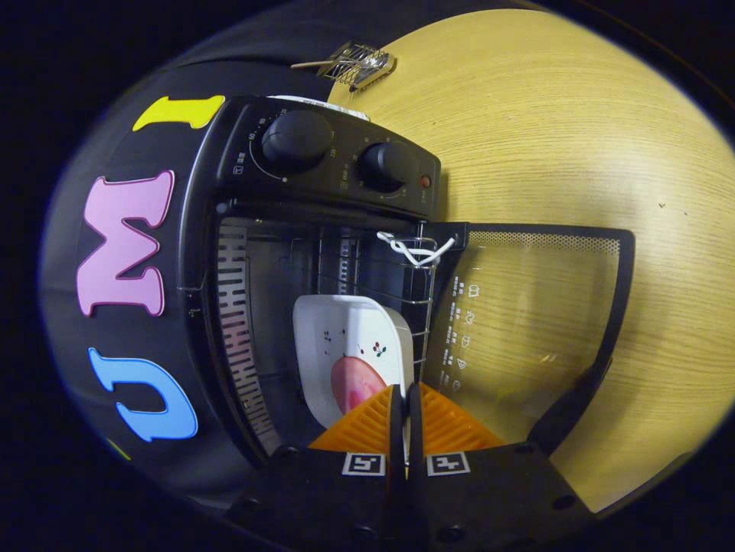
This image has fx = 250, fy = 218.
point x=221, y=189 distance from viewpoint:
0.095 m
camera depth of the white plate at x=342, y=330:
0.205 m
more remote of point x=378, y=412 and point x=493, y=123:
point x=493, y=123
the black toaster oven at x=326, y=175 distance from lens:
0.125 m
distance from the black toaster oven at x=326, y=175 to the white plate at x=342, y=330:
0.139 m
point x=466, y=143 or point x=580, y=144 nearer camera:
point x=580, y=144
